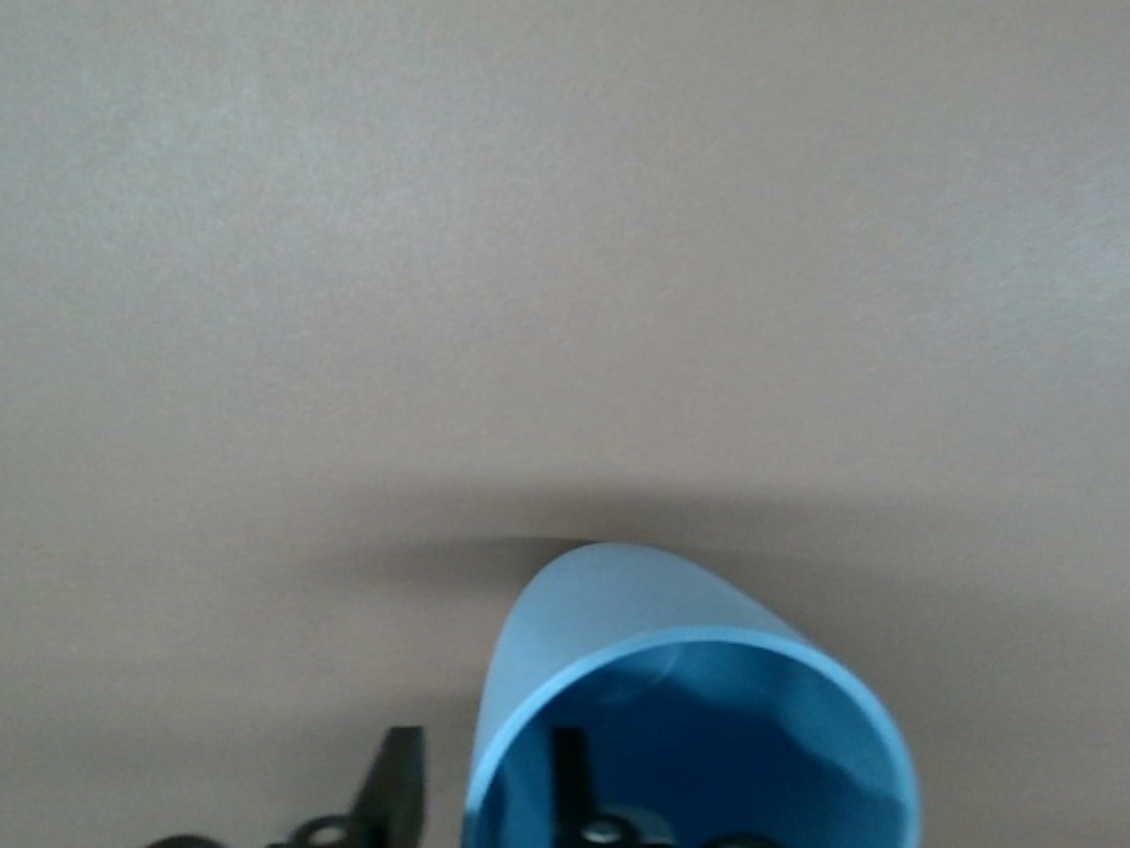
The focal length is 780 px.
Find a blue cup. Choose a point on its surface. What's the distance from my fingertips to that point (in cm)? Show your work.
Where the fingertips would meet: at (484, 773), depth ≈ 16.4 cm
Blue cup: at (724, 726), depth ≈ 20.0 cm
Forward = object depth − fingertip depth = 20.0 − 16.4 = 3.6 cm
Right of the fingertips ≈ 6.0 cm
Down from the fingertips ≈ 0.1 cm
Total distance = √(forward² + right² + down²) = √(3.6² + 6.0² + 0.1²) = 7.0 cm
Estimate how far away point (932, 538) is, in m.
0.226
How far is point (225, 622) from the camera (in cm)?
22.3
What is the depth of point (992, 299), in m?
0.212
